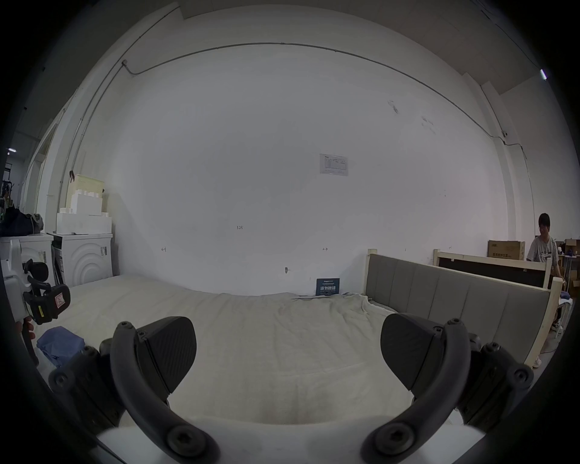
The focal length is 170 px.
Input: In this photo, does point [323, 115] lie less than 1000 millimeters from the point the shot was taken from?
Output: no
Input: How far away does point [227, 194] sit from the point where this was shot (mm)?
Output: 1162 millimeters
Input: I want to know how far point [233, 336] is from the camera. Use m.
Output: 0.587 meters
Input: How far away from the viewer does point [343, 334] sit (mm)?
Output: 623 millimeters
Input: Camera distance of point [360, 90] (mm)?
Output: 1240 millimeters
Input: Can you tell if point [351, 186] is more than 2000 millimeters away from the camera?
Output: no
